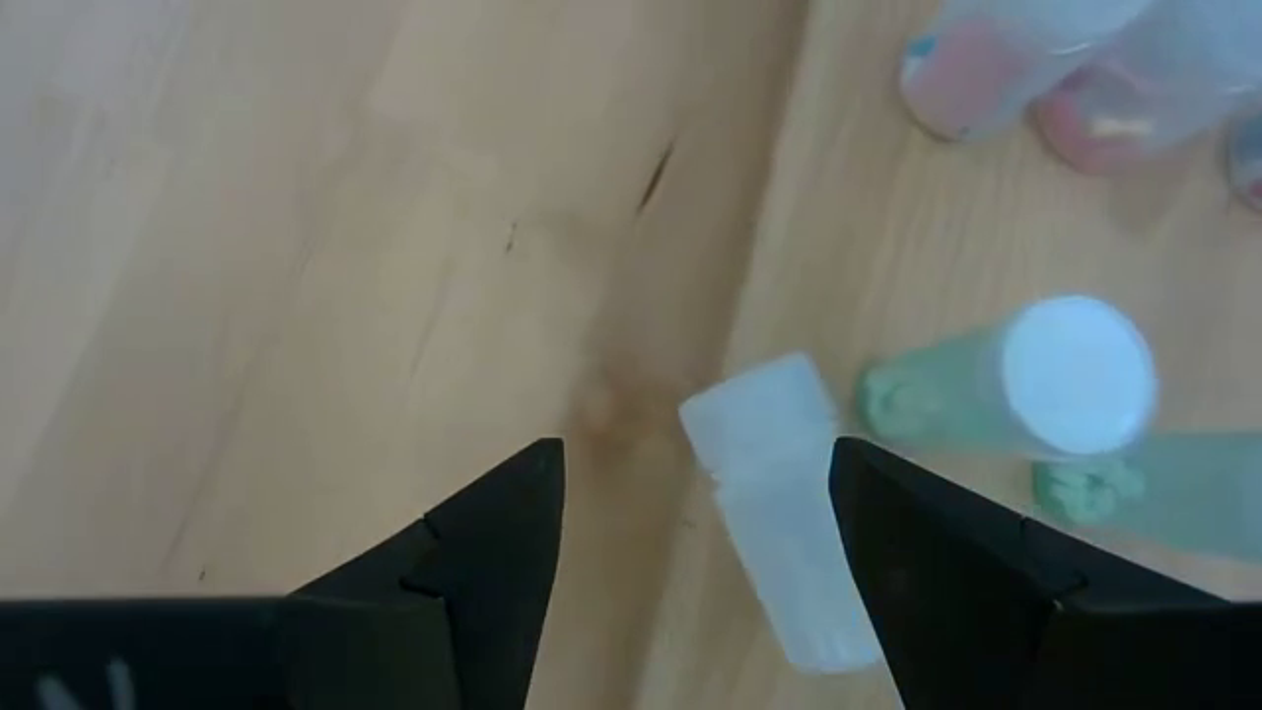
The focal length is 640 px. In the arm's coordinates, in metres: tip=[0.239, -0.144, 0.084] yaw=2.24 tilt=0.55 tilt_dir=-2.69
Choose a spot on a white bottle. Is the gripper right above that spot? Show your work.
White bottle: pixel (760, 423)
Spot straight below the gripper: (629, 477)
Error right in the picture ≈ 0.026 m
Error up in the picture ≈ 0.013 m
Picture right, in the arm's axes = (cos(yaw), sin(yaw)) = (cos(2.24), sin(2.24)) = (-0.620, 0.784)
Picture up, in the arm's axes = (-sin(yaw), cos(yaw)) = (-0.784, -0.620)
Move = error right * picture right + error up * picture up = 0.026 * (-0.620, 0.784) + 0.013 * (-0.784, -0.620) = (-0.026, 0.012) m
Goal = tip + move = (0.239, -0.144) + (-0.026, 0.012) = (0.213, -0.132) m
Distance to move = sqrt((-0.026)^2 + 0.012^2) = 0.029 m
Lined up (within 0.02 m)? 0.029 >= 0.02, so no
